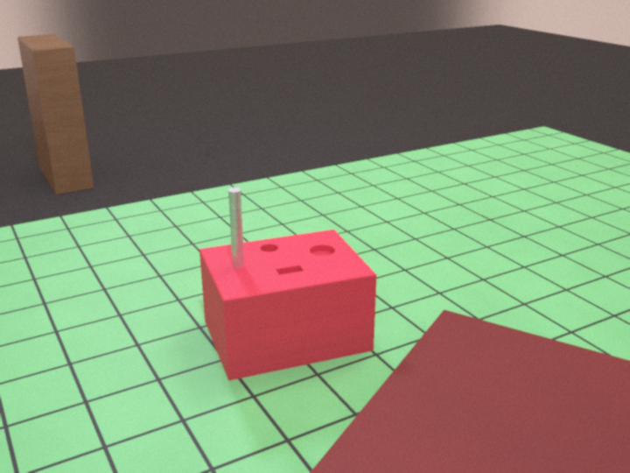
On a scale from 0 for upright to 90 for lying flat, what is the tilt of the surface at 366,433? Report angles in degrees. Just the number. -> 90
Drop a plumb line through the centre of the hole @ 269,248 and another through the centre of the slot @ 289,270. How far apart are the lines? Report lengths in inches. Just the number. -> 1.2
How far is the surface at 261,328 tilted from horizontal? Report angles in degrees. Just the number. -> 90
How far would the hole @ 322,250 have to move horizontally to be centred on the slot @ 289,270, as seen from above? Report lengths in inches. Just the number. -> 1.2
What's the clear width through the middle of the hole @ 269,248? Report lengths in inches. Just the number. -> 0.4
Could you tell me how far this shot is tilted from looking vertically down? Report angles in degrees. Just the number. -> 65
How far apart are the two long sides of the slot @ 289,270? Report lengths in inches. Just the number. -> 0.3
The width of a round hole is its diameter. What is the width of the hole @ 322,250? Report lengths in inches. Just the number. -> 0.6
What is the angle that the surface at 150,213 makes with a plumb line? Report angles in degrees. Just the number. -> 90
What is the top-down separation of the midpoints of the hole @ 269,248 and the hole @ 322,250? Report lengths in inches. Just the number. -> 1.2
